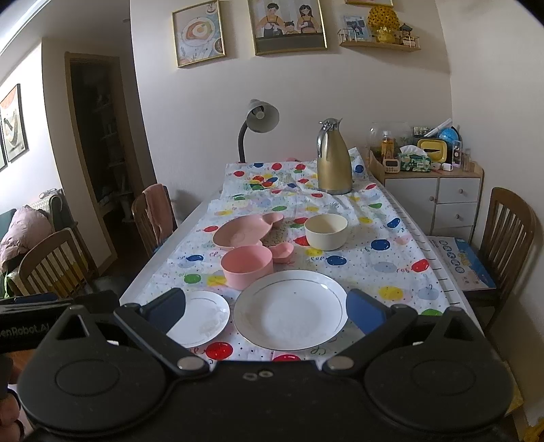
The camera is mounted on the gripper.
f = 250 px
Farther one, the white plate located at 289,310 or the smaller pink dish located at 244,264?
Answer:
the smaller pink dish
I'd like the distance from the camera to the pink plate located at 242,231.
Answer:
76.0 cm
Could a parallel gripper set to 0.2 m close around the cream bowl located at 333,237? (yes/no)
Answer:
yes
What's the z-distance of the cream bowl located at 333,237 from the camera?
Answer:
57.9 cm
